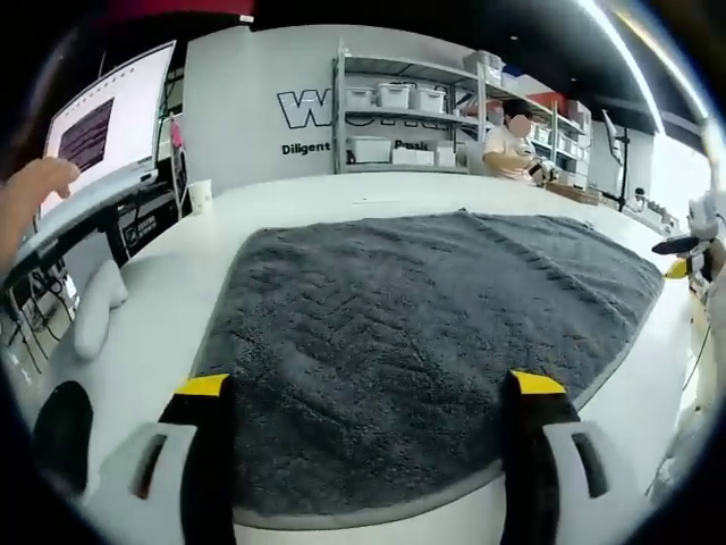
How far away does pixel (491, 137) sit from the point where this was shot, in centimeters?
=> ~124.2 centimeters
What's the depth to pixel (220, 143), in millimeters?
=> ~1966 millimeters
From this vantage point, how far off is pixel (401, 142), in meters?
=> ~2.574 meters
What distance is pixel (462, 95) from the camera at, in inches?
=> ~93.7 inches
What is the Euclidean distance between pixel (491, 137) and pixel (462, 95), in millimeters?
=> ~1915 millimeters
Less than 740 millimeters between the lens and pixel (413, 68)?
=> no
